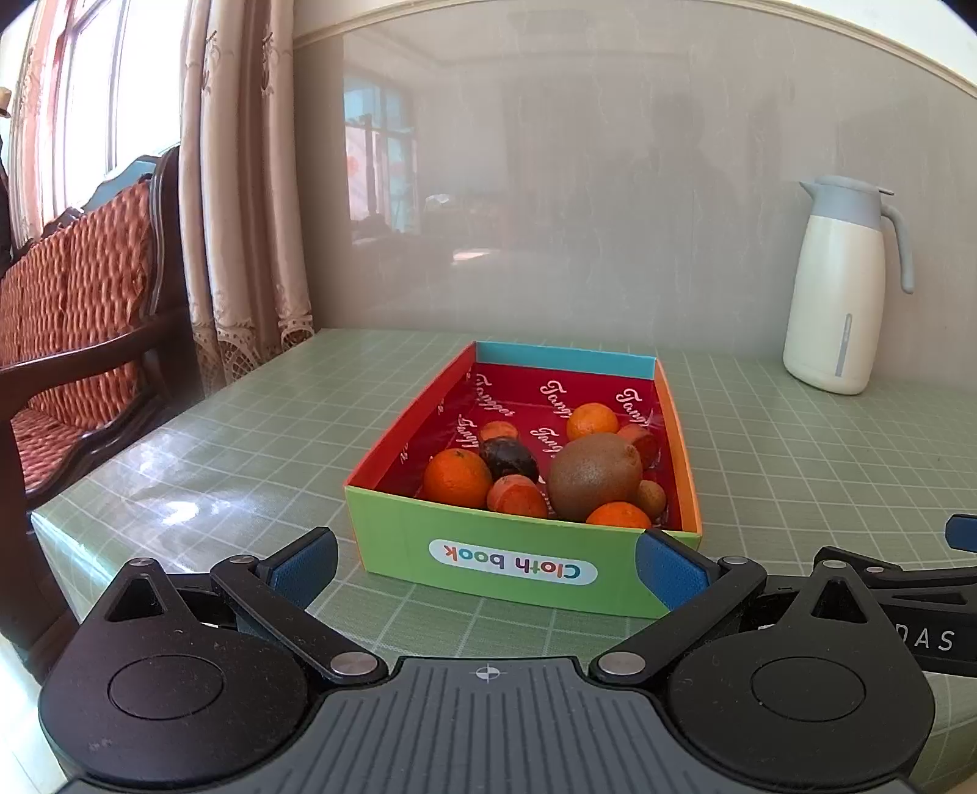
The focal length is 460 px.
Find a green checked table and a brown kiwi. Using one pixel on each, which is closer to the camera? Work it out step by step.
Green checked table: pixel (244, 440), depth ≈ 37.0 cm
Brown kiwi: pixel (593, 482), depth ≈ 24.2 cm
Depths: 24.2 < 37.0
Answer: brown kiwi
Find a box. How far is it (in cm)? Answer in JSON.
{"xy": [513, 564], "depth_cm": 20.2}
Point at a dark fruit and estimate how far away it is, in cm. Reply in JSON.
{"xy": [507, 458], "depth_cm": 27.6}
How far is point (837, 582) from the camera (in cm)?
7.1
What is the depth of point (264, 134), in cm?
55.6
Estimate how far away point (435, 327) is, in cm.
69.8
